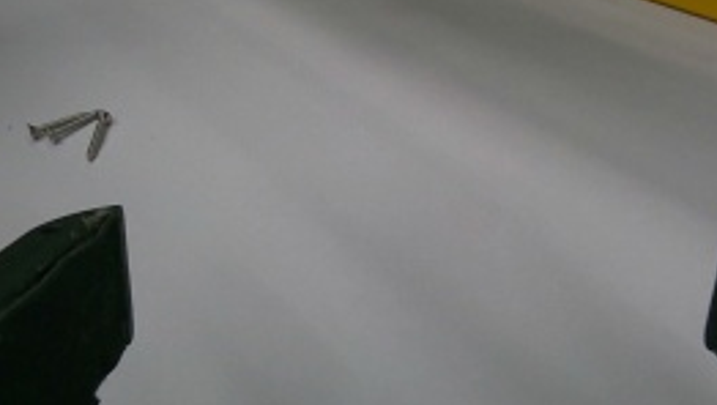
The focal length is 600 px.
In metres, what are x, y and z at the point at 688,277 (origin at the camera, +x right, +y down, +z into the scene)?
(0.096, 0.022, 0.173)

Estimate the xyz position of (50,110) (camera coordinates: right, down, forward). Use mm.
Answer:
(-135, -40, 259)

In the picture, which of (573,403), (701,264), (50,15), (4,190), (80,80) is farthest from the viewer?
(50,15)

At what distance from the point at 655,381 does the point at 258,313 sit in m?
0.11

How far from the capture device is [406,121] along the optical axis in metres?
0.23

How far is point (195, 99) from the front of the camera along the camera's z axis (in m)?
0.25

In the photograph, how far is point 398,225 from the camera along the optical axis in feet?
0.65

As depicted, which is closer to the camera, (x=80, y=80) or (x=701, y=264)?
(x=701, y=264)

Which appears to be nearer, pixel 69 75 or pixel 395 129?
pixel 395 129

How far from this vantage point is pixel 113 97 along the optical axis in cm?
26.2

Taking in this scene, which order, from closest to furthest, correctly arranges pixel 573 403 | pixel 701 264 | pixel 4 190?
pixel 573 403, pixel 701 264, pixel 4 190

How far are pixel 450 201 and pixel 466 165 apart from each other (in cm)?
1.9

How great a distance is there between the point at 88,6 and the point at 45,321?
30.5 centimetres

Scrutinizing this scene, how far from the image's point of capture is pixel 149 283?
0.19 m

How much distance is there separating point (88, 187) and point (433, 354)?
14.3cm

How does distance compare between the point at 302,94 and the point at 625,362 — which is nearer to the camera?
the point at 625,362

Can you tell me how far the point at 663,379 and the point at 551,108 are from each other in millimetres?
112

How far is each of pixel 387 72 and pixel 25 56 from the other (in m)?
0.18

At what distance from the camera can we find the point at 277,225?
7.93 inches

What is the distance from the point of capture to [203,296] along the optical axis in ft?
0.60

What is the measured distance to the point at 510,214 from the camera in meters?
0.20

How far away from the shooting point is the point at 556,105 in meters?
0.23

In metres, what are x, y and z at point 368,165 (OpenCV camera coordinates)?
(0.004, -0.014, 0.218)
